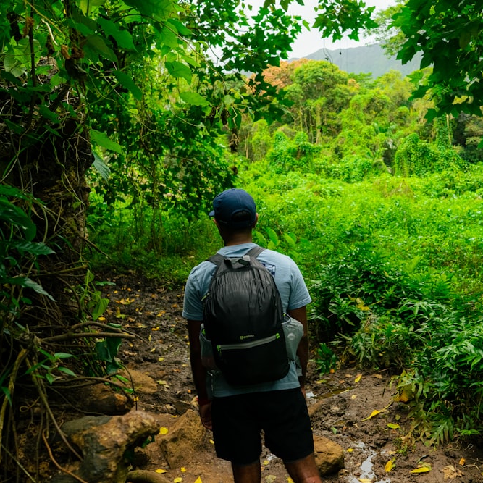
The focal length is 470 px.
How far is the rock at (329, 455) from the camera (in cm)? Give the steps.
Opposite edges: (322, 436), (322, 476)
Real size: about 23.2 cm
Size in the image = 476 - 436 = 40 px
Depth = focal length * real size / size in the image = 470 * 23.2 / 40 = 272.6 cm
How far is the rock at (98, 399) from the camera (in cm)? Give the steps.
Opposite edges: (63, 395), (133, 400)
Real size: about 35.9 cm
Size in the image = sqrt((133 - 63)^2 + (400 - 395)^2) = 70 px
Depth = focal length * real size / size in the image = 470 * 35.9 / 70 = 241.0 cm
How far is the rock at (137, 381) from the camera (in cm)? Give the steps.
Opposite edges: (121, 370), (155, 392)
Real size: about 30.2 cm
Size in the image = sqrt((155 - 121)^2 + (392 - 370)^2) = 40 px
Depth = focal length * real size / size in the image = 470 * 30.2 / 40 = 354.9 cm
